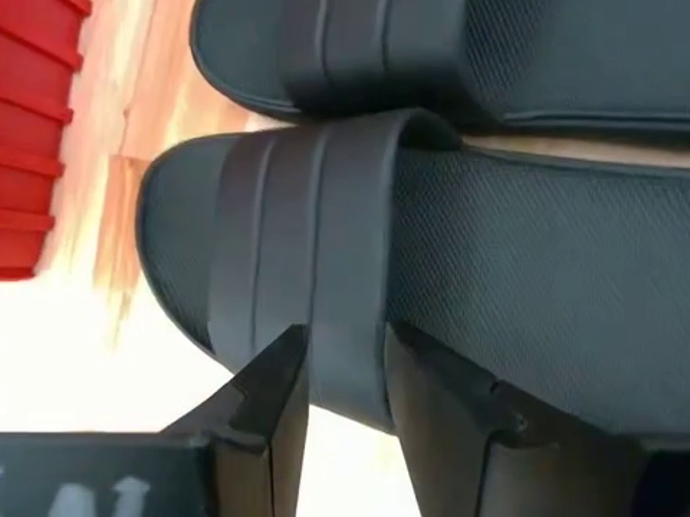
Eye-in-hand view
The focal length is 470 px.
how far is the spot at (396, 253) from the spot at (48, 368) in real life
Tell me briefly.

approx 228 millimetres

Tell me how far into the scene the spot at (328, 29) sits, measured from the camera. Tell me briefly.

The spot at (328, 29) sits about 148 millimetres away.

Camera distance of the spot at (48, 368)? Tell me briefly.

Looks like 258 millimetres.

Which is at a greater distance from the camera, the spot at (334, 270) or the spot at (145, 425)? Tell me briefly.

The spot at (145, 425), by depth.

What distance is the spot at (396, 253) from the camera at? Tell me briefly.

The depth is 153 millimetres.

